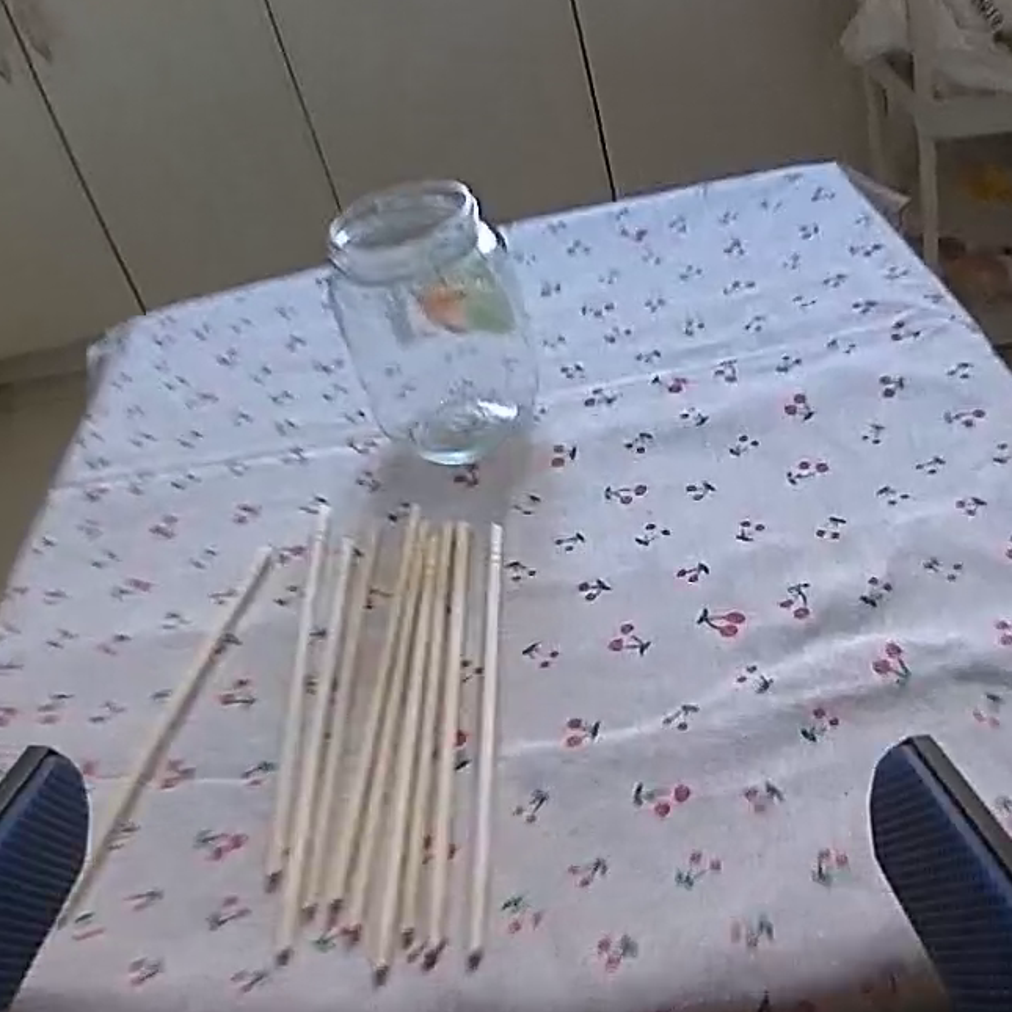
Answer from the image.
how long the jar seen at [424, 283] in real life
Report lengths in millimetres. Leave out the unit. 133
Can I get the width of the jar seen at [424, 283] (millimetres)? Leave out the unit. 80
